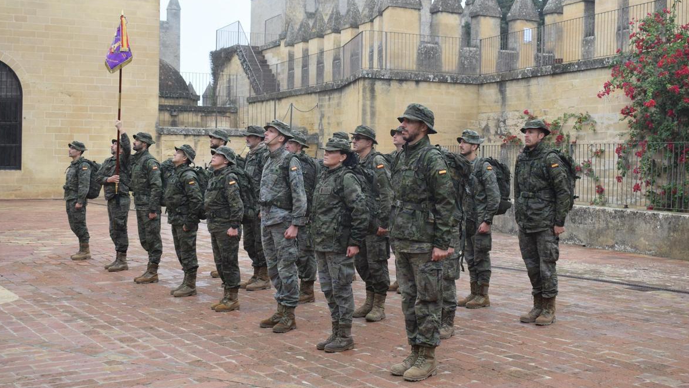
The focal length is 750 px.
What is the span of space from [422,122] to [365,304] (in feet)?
9.14

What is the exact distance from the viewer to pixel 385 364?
20.6 ft

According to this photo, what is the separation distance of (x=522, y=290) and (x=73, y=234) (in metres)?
9.57

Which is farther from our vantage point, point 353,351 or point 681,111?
point 681,111

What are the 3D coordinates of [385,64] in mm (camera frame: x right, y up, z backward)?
(1150, 3597, -20879)

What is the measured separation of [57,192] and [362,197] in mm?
20270

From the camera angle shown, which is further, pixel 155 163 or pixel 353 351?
pixel 155 163

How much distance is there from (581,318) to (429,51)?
1430 centimetres

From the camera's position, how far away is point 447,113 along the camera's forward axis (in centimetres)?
2137

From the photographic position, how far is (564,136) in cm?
1866

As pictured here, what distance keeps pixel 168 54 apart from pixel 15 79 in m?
33.6

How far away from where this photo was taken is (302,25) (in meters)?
28.3

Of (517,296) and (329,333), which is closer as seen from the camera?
(329,333)

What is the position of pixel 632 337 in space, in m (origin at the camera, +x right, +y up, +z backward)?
(2.78, -1.38, -7.24)

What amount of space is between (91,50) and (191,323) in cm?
1957

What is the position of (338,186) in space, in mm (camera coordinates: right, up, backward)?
(-56, 73, -6883)

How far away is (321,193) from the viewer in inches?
273

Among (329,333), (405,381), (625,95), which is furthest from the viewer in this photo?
(625,95)

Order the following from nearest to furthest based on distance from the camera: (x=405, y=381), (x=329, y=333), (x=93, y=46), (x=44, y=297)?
(x=405, y=381) < (x=329, y=333) < (x=44, y=297) < (x=93, y=46)

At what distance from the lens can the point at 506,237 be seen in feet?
54.3

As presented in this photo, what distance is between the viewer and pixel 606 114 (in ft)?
57.8

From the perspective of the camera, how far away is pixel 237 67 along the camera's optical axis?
3216cm

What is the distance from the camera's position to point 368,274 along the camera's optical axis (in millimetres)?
8282
